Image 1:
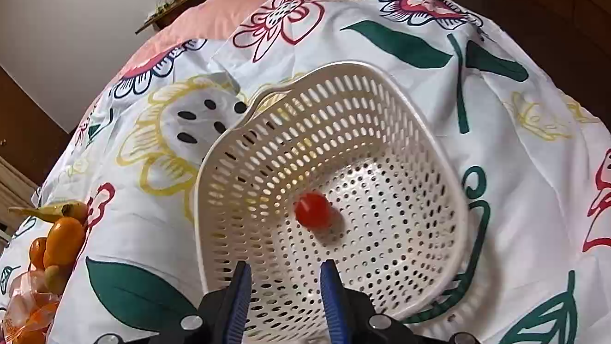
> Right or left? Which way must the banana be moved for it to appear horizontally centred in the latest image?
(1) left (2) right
2
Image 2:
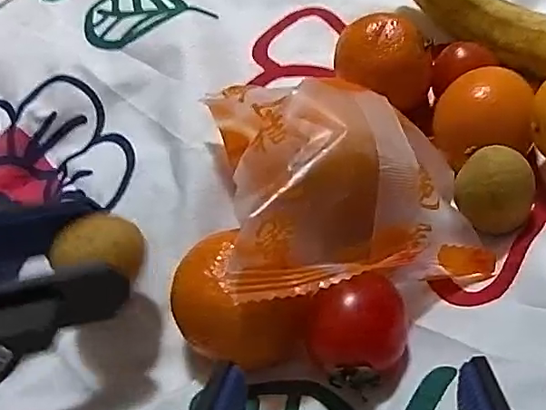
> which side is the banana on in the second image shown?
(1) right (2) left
1
